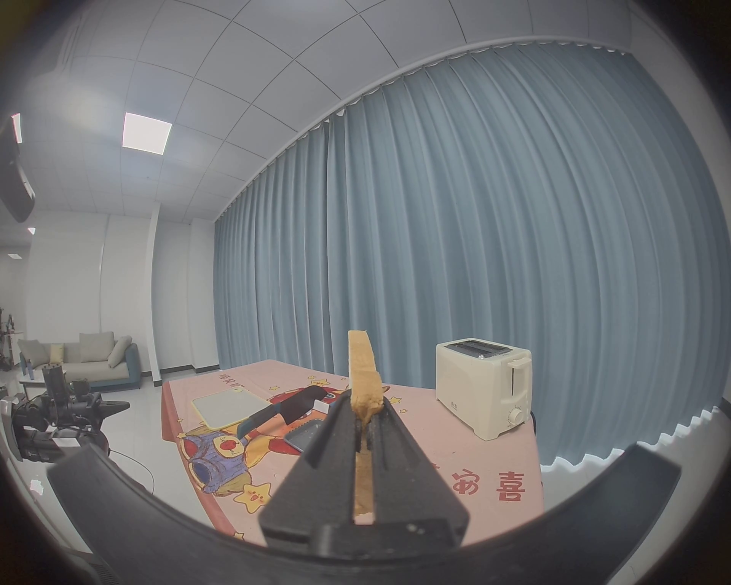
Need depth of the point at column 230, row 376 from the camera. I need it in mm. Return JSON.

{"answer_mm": 733}

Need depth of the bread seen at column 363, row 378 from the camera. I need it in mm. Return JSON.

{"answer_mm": 85}

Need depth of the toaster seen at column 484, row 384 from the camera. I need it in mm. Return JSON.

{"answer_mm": 307}

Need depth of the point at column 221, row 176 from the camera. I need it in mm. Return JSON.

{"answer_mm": 2078}

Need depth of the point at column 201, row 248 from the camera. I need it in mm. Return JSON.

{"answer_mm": 3035}

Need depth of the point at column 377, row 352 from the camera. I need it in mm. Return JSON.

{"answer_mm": 1251}

